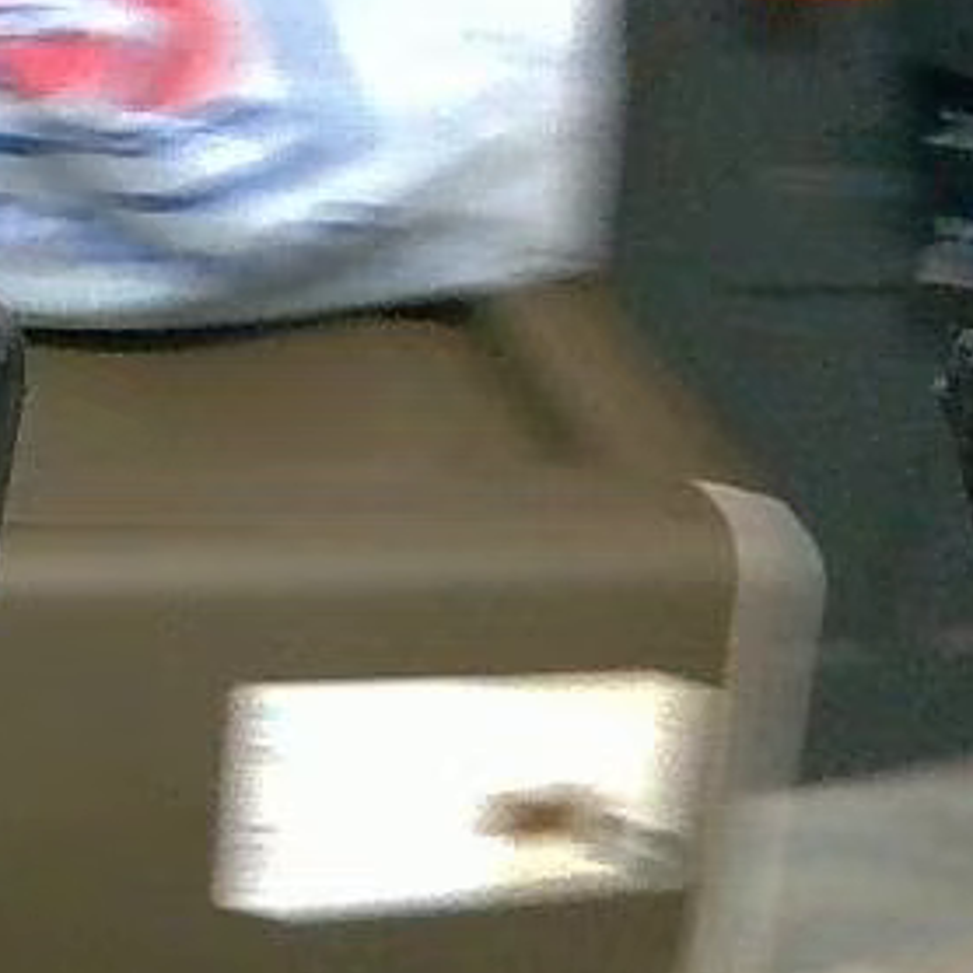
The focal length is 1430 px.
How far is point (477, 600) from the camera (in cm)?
30.9
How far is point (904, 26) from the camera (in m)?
0.87
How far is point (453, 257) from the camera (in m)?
0.41
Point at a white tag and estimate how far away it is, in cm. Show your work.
Position in the image: (533, 789)
Opposite edges: (222, 803), (702, 788)
Size in pixels = sqrt((702 - 222)^2 + (803 - 788)^2) = 480 px
Actual size ≈ 11.0 cm
Depth = focal length * actual size / size in pixels = 1430 * 11.0 / 480 = 32.8 cm
